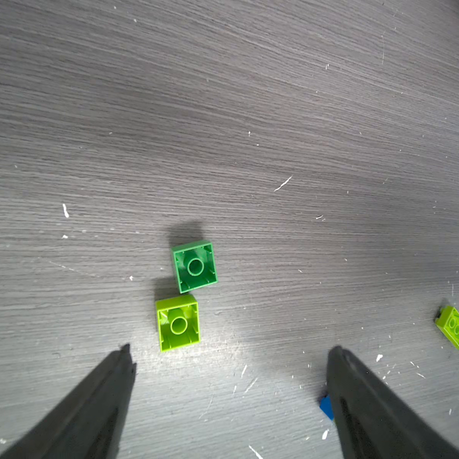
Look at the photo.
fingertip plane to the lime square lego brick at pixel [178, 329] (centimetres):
8.2
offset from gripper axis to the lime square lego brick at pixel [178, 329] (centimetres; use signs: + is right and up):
[-3.6, -7.5]
